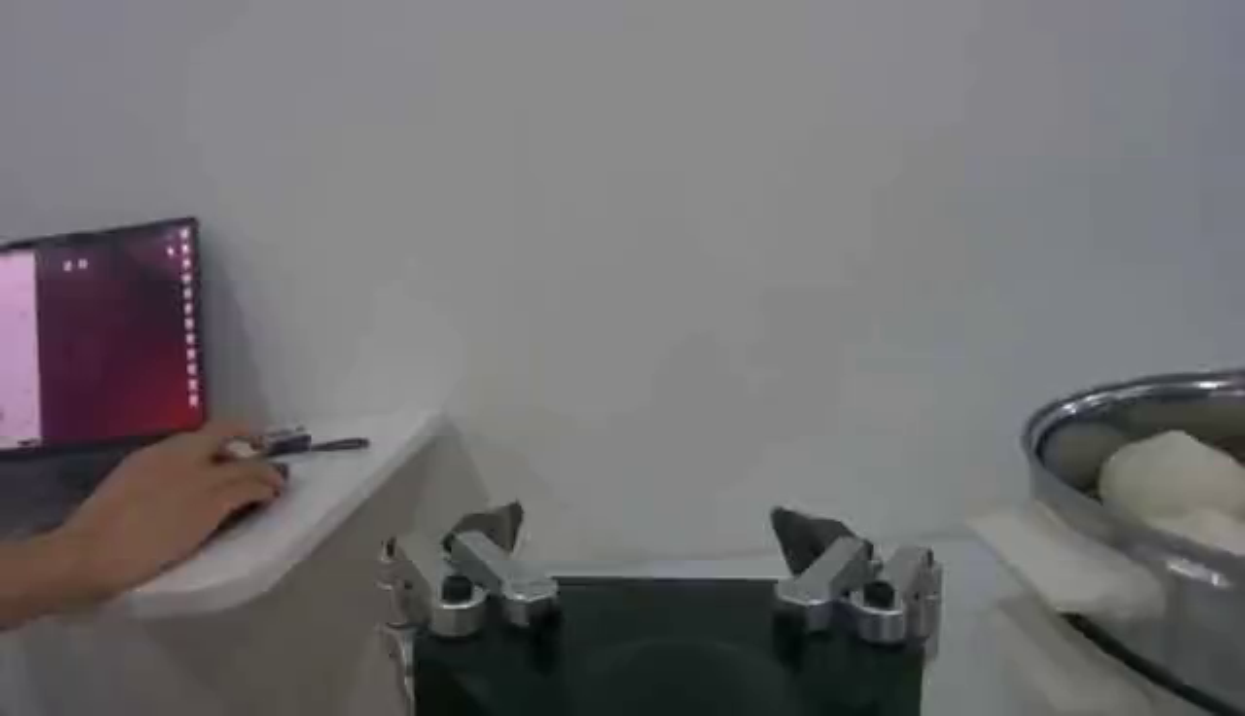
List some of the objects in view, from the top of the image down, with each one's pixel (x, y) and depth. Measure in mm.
1. laptop: [102, 345]; 710 mm
2. black pen: [298, 444]; 639 mm
3. white steamed bun: [1170, 473]; 395 mm
4. metal steamer pot: [1195, 643]; 271 mm

